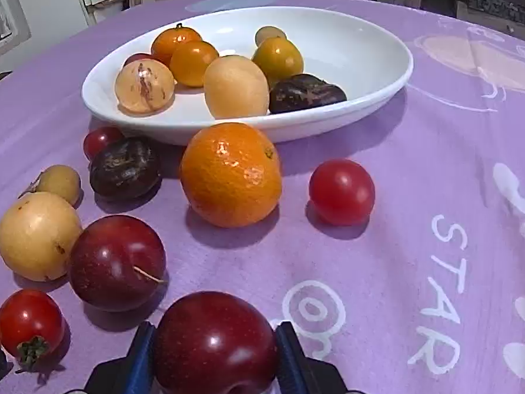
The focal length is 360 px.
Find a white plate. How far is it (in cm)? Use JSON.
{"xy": [345, 50], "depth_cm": 27.7}
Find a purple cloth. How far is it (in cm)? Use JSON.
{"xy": [512, 284], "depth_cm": 12.7}
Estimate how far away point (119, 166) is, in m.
0.191
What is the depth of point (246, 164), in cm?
14.7
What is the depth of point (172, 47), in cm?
26.8
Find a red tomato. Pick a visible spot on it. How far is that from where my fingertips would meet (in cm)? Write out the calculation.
Where the fingertips would meet: at (217, 343), depth ~ 12.9 cm
Red tomato: at (342, 192), depth ~ 15.0 cm
Forward = object depth - fingertip depth = 15.0 - 12.9 = 2.1 cm
Right of the fingertips ~ 5.5 cm
Down from the fingertips ~ -5.9 cm
Total distance = sqrt(forward**2 + right**2 + down**2) = sqrt(2.1**2 + 5.5**2 + (-5.9)**2) = 8.3 cm
